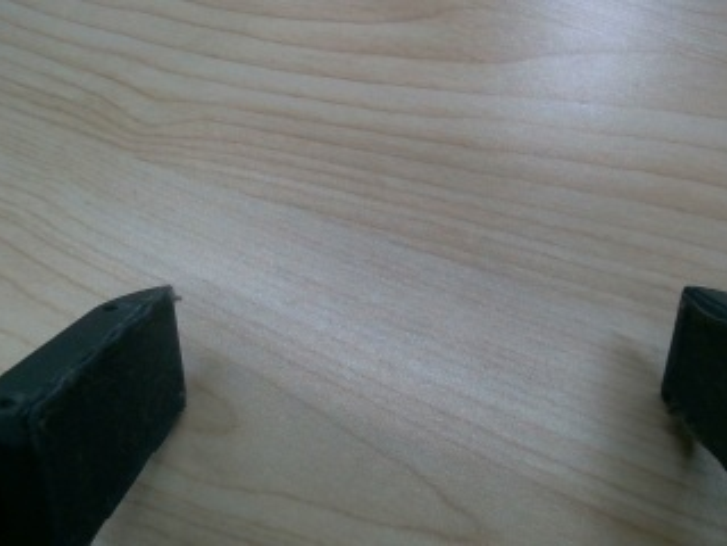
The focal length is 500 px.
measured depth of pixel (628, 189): 0.134 meters
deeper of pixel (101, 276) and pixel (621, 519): pixel (101, 276)
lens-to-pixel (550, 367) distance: 0.114 meters
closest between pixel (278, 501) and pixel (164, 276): pixel (278, 501)
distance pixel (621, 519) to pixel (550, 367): 0.034 meters
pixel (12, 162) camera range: 0.148 meters
